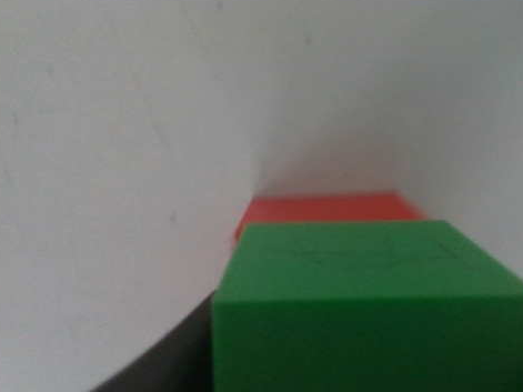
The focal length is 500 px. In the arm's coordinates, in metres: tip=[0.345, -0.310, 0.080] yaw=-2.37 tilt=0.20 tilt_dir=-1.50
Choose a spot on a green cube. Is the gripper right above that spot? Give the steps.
Green cube: pixel (371, 298)
Where the gripper would land: (328, 248)
Gap right in the picture ≈ -0.002 m
Gap up in the picture ≈ 0.020 m (measured in the arm's xy plane; from this camera angle, the point appears below the landing spot)
Picture right, in the arm's axes = (cos(yaw), sin(yaw)) = (cos(-2.37), sin(-2.37)) = (-0.717, -0.697)
Picture up, in the arm's axes = (-sin(yaw), cos(yaw)) = (0.697, -0.717)
Move = gap right * picture right + gap up * picture up = -0.002 * (-0.717, -0.697) + 0.020 * (0.697, -0.717) = (0.015, -0.013) m
New position = tip + move = (0.345, -0.310) + (0.015, -0.013) = (0.360, -0.323) m
Distance to move = sqrt(0.015^2 + (-0.013)^2) = 0.01985 m
Lined up (within 0.02 m)? 0.01985 < 0.02, so yes
